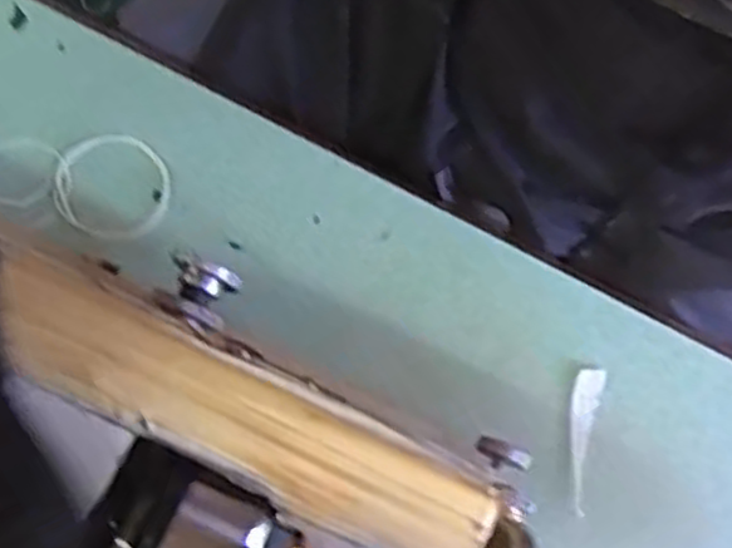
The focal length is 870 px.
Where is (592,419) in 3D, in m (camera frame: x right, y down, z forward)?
(0.113, 0.073, 0.445)

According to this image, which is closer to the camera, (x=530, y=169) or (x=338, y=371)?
(x=338, y=371)

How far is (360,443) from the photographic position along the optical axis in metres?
0.299

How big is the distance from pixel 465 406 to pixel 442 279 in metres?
0.067

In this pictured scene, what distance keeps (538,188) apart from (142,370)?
0.877 ft

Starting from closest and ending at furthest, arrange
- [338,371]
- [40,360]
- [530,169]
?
[40,360]
[338,371]
[530,169]

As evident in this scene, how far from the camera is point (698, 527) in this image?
442 millimetres

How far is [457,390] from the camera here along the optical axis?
1.442 ft

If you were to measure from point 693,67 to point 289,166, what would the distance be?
0.201m

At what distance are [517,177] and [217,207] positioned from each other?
0.543ft

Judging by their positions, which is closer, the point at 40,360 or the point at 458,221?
the point at 40,360

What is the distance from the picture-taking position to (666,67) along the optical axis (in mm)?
395

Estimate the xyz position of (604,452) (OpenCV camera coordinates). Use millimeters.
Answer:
(119, 89, 443)

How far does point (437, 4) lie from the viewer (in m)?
0.441

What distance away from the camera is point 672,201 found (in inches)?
17.99

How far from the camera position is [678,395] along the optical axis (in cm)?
45.3

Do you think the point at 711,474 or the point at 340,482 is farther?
the point at 711,474

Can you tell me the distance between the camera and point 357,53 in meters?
0.479

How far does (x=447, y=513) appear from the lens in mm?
296

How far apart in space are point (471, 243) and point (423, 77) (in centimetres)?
9.3

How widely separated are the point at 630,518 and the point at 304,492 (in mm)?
217

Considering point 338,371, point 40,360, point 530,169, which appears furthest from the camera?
point 530,169

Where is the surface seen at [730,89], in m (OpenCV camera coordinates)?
(0.156, -0.079, 0.384)
